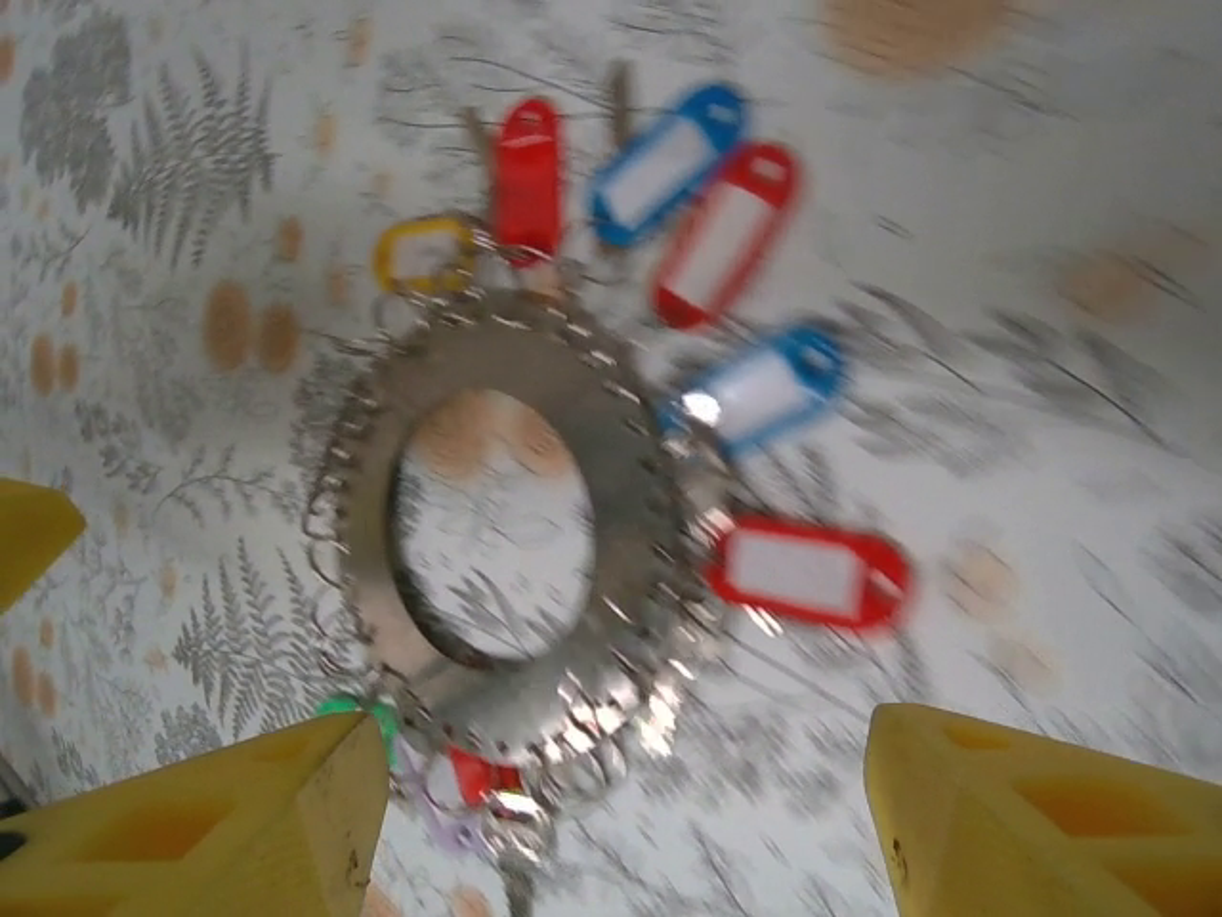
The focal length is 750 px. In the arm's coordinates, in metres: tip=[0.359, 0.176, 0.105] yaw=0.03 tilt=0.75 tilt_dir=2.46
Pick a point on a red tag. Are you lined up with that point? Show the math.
Red tag: pixel (722, 243)
Spot straight below the gripper: (854, 621)
Error right in the image ≈ -0.030 m
Error up in the image ≈ 0.091 m
Image right, in the arm's axes = (cos(yaw), sin(yaw)) = (cos(0.03), sin(0.03)) = (1.000, 0.030)
Image up, in the arm's axes = (-sin(yaw), cos(yaw)) = (-0.030, 1.000)
Move = error right · image right + error up · image up = -0.030 · (1.000, 0.030) + 0.091 · (-0.030, 1.000) = (-0.033, 0.090) m
Goal = tip + move = (0.359, 0.176) + (-0.033, 0.090) = (0.326, 0.266) m
Distance to move = √((-0.033)² + 0.090²) = 0.096 m
Lined up (within 0.02 m)? 0.096 ≥ 0.02, so no
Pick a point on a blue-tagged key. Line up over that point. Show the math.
Blue-tagged key: pixel (676, 157)
Spot straight below the gripper: (854, 621)
Error right in the image ≈ -0.042 m
Error up in the image ≈ 0.115 m
Image right, in the arm's axes = (cos(yaw), sin(yaw)) = (cos(0.03), sin(0.03)) = (1.000, 0.030)
Image up, in the arm's axes = (-sin(yaw), cos(yaw)) = (-0.030, 1.000)
Move = error right · image right + error up · image up = -0.042 · (1.000, 0.030) + 0.115 · (-0.030, 1.000) = (-0.045, 0.114) m
Goal = tip + move = (0.359, 0.176) + (-0.045, 0.114) = (0.314, 0.290) m
Distance to move = √((-0.045)² + 0.114²) = 0.123 m
Already lined up (within 0.02 m)? 0.123 ≥ 0.02, so no
